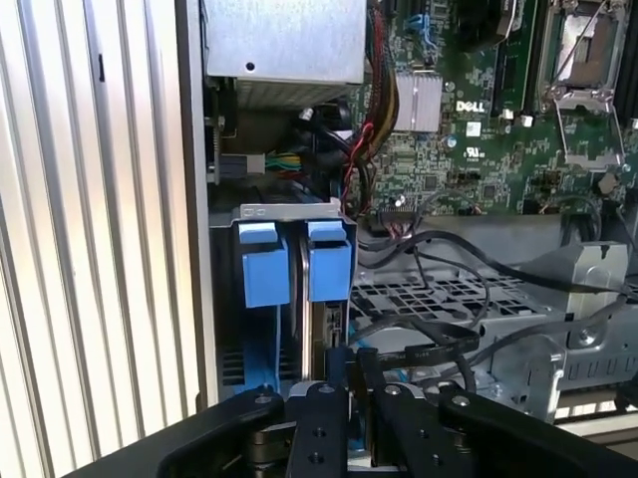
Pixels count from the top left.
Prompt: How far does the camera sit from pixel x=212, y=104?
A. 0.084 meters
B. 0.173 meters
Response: B.

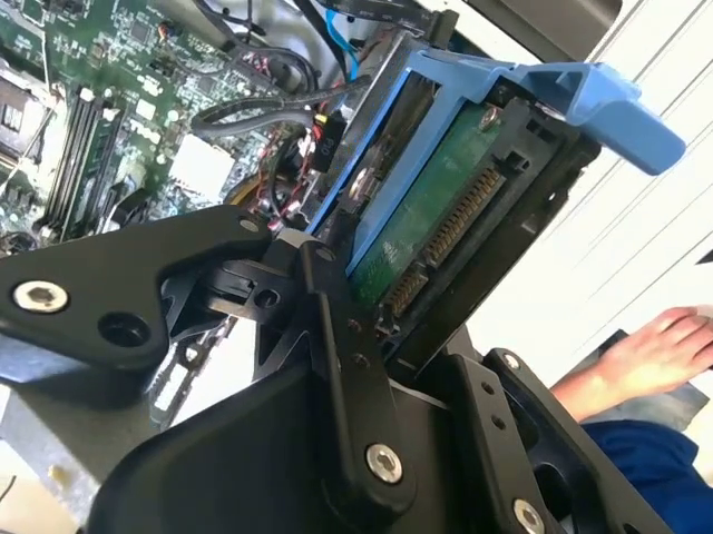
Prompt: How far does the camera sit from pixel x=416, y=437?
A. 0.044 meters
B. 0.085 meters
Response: B.

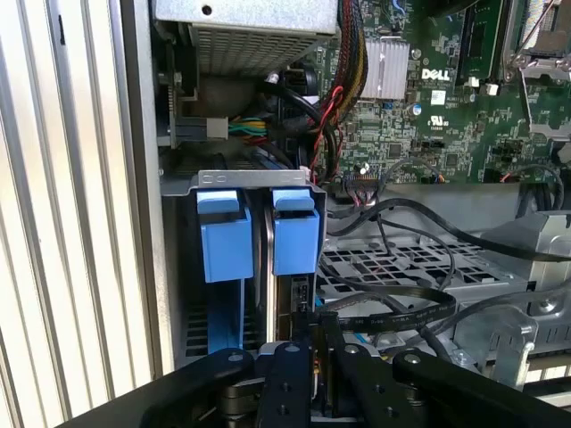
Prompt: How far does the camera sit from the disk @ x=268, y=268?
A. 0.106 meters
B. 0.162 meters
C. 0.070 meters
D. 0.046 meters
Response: B.

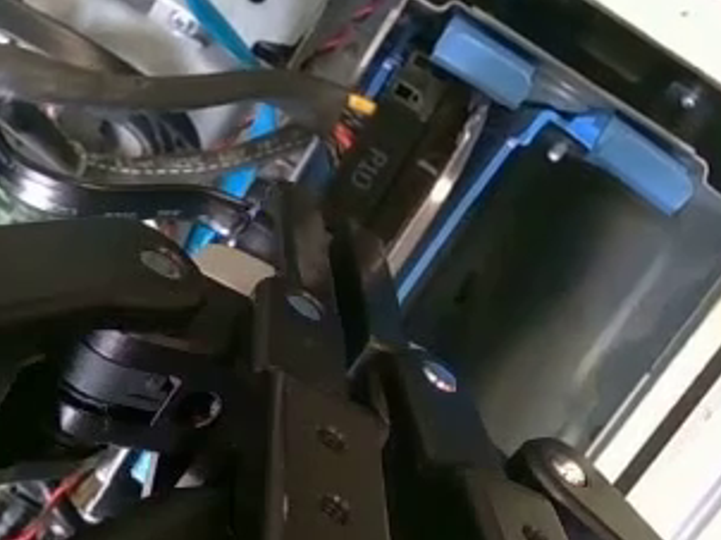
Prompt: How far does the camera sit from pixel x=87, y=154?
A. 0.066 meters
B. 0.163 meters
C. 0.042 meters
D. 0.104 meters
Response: B.

